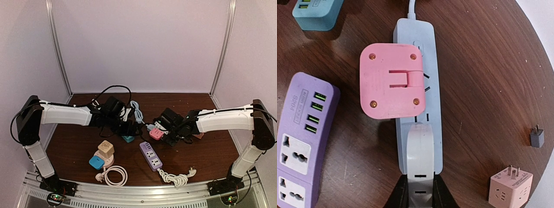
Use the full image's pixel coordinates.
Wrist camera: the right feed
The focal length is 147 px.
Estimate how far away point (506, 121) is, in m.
0.23
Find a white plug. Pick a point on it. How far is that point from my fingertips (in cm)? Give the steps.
Where the fingertips would meet: at (419, 181), depth ≈ 9.2 cm
White plug: at (419, 160), depth ≈ 8.3 cm
Ahead = object depth − fingertip depth = 8.3 − 9.2 = -0.9 cm
Right of the fingertips ≈ 0.0 cm
Down from the fingertips ≈ -2.0 cm
Total distance = √(ahead² + right² + down²) = √((-0.9)² + 0.0² + (-2.0)²) = 2.2 cm
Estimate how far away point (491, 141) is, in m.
0.21
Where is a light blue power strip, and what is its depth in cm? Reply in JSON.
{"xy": [419, 39], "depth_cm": 15.1}
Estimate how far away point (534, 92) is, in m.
0.27
